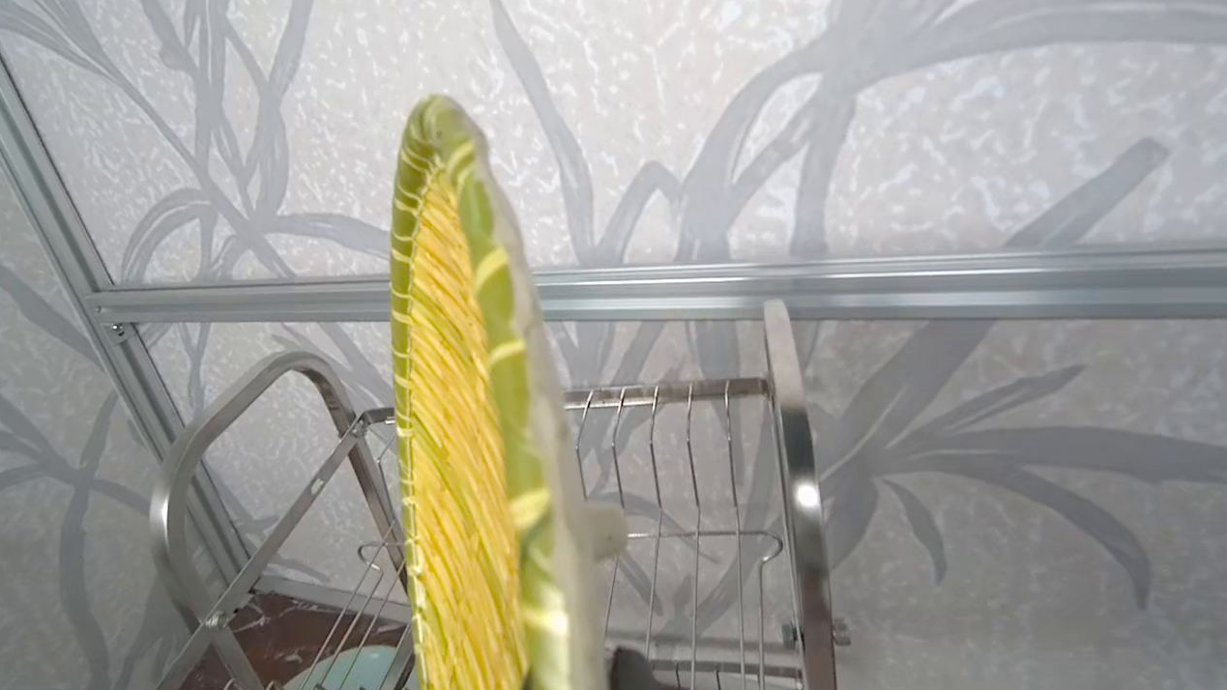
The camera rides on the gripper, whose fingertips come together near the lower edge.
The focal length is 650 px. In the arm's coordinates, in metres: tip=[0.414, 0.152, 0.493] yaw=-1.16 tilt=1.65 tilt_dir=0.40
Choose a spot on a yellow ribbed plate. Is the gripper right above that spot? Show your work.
Yellow ribbed plate: at (460, 524)
Going straight down, the gripper lands at: (572, 679)
Error right in the picture ≈ -0.038 m
Error up in the picture ≈ 0.079 m
Picture right, in the arm's axes = (cos(yaw), sin(yaw)) = (cos(-1.16), sin(-1.16)) = (0.399, -0.917)
Picture up, in the arm's axes = (-sin(yaw), cos(yaw)) = (0.917, 0.399)
Move = error right × picture right + error up × picture up = -0.038 × (0.399, -0.917) + 0.079 × (0.917, 0.399) = (0.057, 0.066) m
Goal = tip + move = (0.414, 0.152) + (0.057, 0.066) = (0.471, 0.218) m
Length of the move = √(0.057² + 0.066²) = 0.087 m
Lined up (within 0.02 m)? 0.087 ≥ 0.02, so no
